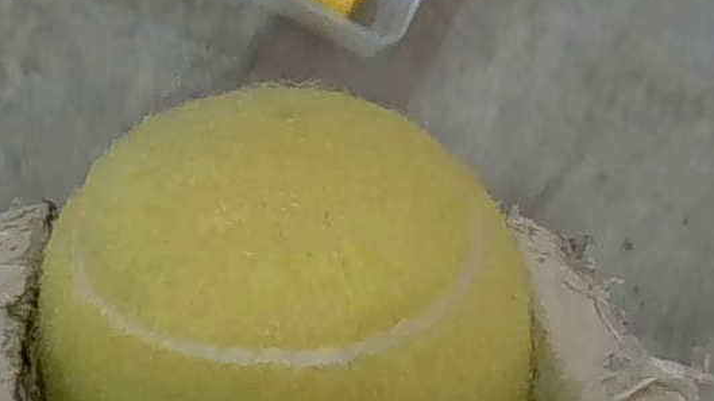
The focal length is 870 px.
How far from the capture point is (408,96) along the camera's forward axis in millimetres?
613

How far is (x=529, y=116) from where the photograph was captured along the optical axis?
2.048ft

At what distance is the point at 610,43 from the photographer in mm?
637

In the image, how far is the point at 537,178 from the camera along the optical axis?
621mm

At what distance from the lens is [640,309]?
0.621 meters

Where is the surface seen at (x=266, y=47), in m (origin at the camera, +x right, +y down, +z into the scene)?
(-0.065, -0.103, 0.606)

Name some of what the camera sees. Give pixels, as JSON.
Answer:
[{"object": "tennis ball", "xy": [284, 351]}]

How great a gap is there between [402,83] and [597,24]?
136 millimetres

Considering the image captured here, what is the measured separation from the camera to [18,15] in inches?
23.14

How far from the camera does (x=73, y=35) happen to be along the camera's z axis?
59.1cm

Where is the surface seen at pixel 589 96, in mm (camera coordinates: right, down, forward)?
(150, -68, 631)

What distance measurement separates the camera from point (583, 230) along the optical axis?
0.619 metres
